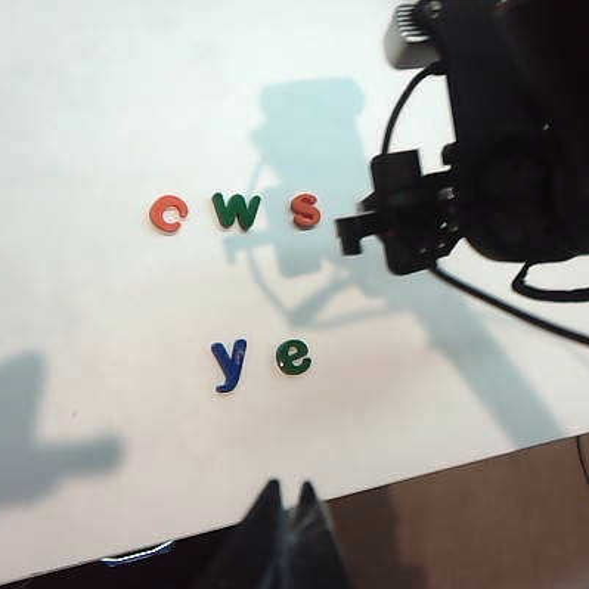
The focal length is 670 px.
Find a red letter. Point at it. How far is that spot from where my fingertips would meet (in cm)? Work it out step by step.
Where the fingertips would meet: at (288, 506), depth ≈ 9.5 cm
Red letter: at (166, 202), depth ≈ 44.0 cm
Forward = object depth - fingertip depth = 44.0 - 9.5 = 34.5 cm
Right of the fingertips ≈ -11.4 cm
Down from the fingertips ≈ -6.1 cm
Straight-line distance = √(forward² + right² + down²) = √(34.5² + (-11.4)² + (-6.1)²) = 36.8 cm
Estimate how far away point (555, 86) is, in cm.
22.4
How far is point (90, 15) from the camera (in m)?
0.447
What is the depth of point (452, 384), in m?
0.505
